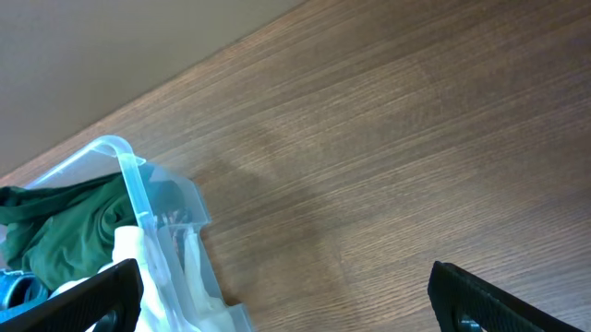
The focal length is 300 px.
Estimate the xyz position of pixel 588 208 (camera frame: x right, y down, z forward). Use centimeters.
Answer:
(27.3, 4.1, 27.4)

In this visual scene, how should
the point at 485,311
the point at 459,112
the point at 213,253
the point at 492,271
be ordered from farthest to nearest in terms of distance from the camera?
the point at 213,253, the point at 459,112, the point at 492,271, the point at 485,311

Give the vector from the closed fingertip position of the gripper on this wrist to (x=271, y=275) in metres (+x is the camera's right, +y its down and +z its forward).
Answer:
(-0.025, 0.091, 0.246)

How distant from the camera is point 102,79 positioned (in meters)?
0.38

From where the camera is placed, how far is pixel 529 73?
30.8 cm

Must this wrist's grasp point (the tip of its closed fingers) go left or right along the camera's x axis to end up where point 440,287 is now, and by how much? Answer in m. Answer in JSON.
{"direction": "right", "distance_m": 0.045}

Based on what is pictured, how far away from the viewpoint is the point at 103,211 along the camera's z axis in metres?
0.27

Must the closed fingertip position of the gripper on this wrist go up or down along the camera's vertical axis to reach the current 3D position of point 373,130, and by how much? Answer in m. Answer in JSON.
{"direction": "up", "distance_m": 0.074}

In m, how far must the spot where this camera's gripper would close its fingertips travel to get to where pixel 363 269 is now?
0.25

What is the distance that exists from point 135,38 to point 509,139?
1.385 ft

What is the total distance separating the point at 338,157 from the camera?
345 millimetres

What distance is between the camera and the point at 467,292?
0.251 feet

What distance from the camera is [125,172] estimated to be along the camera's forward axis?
0.827 ft

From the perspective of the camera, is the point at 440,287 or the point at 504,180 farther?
the point at 504,180

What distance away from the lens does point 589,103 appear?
0.29m

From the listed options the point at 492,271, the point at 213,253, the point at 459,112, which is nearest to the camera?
the point at 492,271

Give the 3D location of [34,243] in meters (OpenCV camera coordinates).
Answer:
(-0.259, 0.079, 0.298)

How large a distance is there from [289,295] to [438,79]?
0.29 m

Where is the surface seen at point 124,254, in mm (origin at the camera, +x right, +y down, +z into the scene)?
(-123, 65, 216)

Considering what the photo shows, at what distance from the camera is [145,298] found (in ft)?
0.70

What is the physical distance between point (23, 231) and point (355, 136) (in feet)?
1.17

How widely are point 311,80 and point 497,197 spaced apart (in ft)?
0.78

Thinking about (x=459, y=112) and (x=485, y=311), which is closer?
(x=485, y=311)

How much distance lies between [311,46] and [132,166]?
0.25 m

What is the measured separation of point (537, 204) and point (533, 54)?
156 millimetres

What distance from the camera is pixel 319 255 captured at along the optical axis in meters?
0.33

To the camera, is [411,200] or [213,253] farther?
[213,253]
